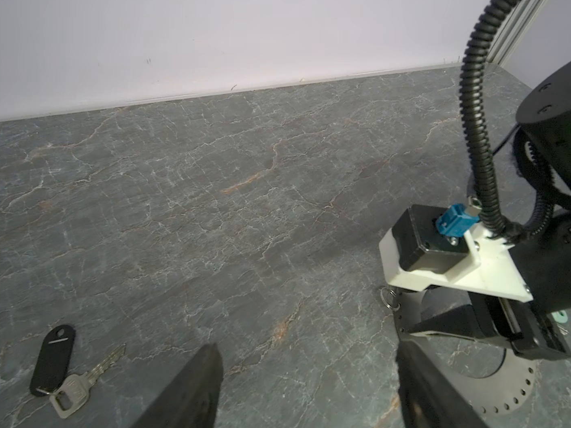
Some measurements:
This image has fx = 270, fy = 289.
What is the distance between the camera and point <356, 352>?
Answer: around 24.9 cm
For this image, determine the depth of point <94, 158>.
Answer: around 35.6 cm
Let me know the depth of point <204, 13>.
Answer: around 39.5 cm
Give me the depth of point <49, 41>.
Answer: around 36.3 cm
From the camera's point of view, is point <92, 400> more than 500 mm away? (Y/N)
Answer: N
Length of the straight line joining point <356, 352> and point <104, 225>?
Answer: around 28.3 cm
